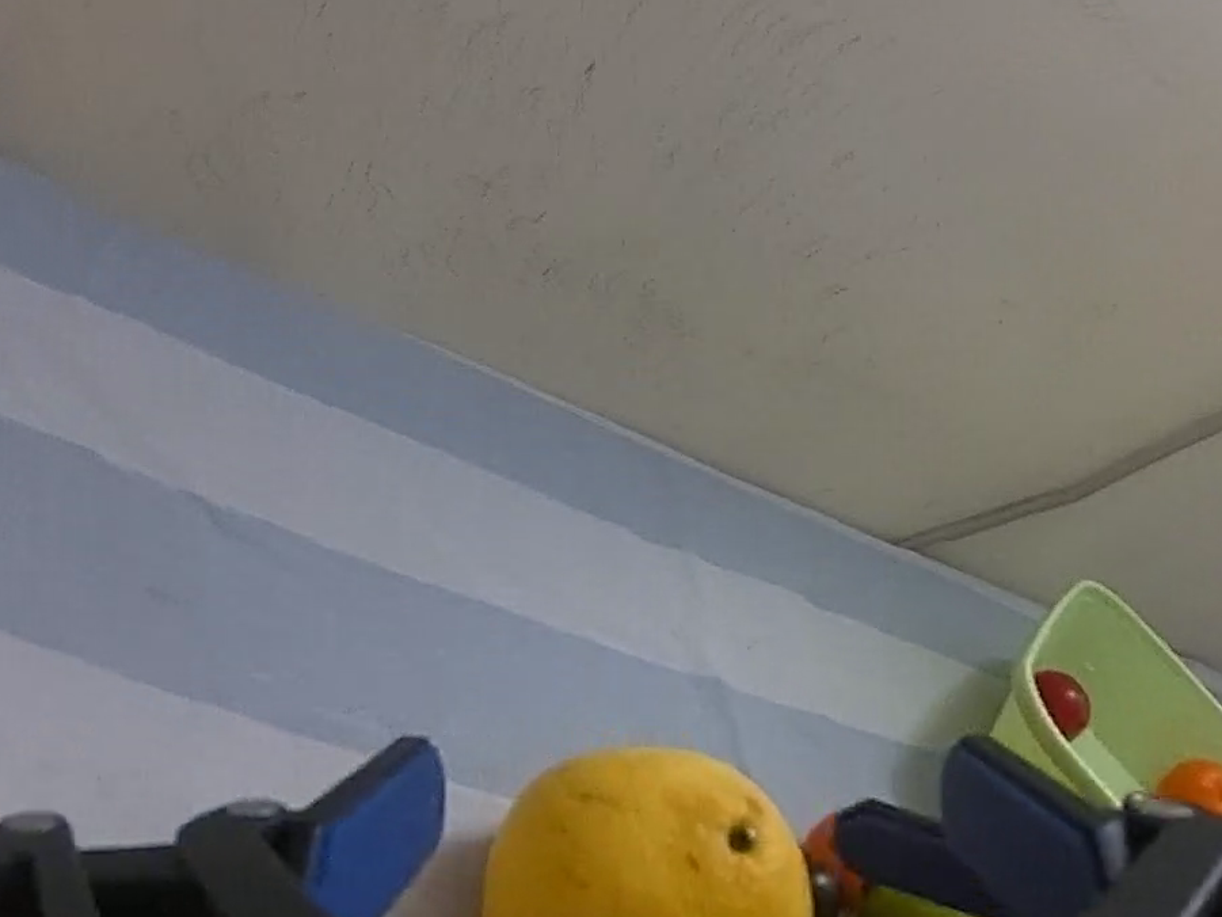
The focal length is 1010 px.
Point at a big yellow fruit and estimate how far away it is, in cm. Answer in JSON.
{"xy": [648, 887], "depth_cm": 16.1}
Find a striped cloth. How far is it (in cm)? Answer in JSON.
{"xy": [45, 508], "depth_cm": 18.4}
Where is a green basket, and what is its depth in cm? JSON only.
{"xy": [1153, 715], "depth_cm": 41.5}
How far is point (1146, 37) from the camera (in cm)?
29.8
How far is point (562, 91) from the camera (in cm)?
28.5
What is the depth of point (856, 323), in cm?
36.9
